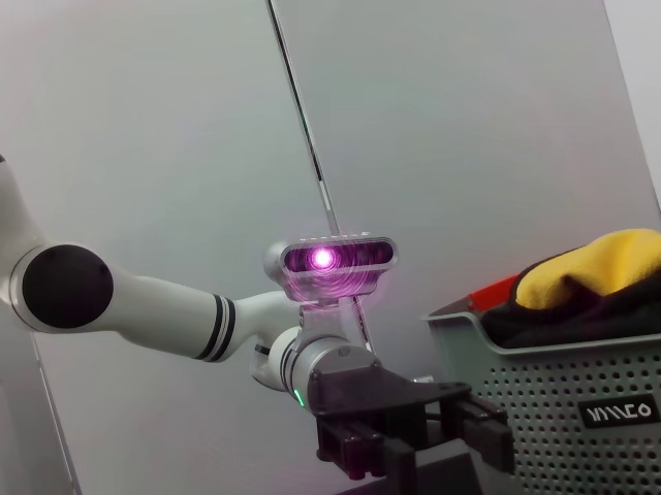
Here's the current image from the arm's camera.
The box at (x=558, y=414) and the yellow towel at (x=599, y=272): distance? 11.6 cm
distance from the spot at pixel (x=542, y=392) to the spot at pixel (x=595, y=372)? 4.9 cm
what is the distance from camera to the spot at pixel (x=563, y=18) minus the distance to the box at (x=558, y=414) 30.0 cm
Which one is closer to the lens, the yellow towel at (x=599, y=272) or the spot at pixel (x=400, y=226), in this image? the yellow towel at (x=599, y=272)
